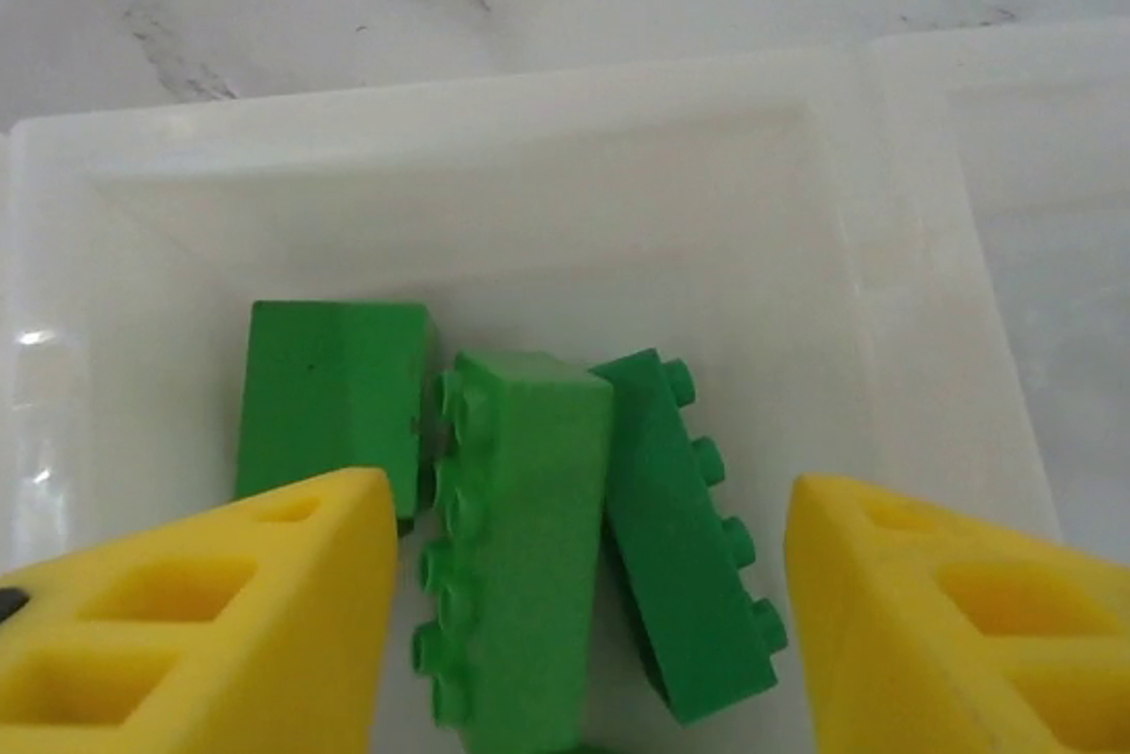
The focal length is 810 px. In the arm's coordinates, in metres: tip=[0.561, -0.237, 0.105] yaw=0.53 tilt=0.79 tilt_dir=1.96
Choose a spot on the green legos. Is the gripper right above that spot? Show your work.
Green legos: at (526, 535)
Spot straight below the gripper: (559, 503)
Error right in the picture ≈ -0.005 m
Error up in the picture ≈ -0.005 m
Picture right, in the arm's axes = (cos(yaw), sin(yaw)) = (cos(0.53), sin(0.53)) = (0.863, 0.506)
Picture up, in the arm's axes = (-sin(yaw), cos(yaw)) = (-0.506, 0.863)
Move = error right * picture right + error up * picture up = -0.005 * (0.863, 0.506) + (-0.005) * (-0.506, 0.863) = (-0.002, -0.007) m
Target = tip + move = (0.561, -0.237) + (-0.002, -0.007) = (0.559, -0.244) m
Distance to move = sqrt((-0.002)^2 + (-0.007)^2) = 0.007 m
Lined up (within 0.02 m)? 0.007 < 0.02, so yes
